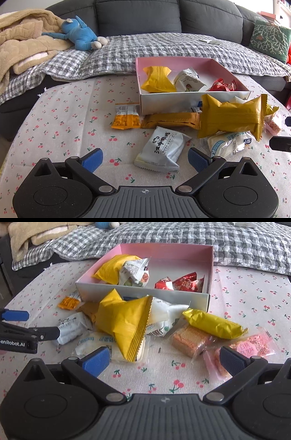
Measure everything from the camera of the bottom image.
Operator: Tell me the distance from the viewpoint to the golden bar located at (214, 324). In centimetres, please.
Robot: It's roughly 20.0 cm from the lens.
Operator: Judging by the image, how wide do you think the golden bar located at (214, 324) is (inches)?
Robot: 1.0 in wide.
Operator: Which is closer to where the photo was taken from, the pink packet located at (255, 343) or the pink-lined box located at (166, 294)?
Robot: Should be the pink packet.
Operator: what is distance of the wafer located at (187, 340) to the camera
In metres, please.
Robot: I'd estimate 0.208 m.
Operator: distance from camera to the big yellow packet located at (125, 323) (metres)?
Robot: Approximately 0.174 m.
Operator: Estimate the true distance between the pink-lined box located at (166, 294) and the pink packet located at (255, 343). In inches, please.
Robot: My estimate is 5.7 in.
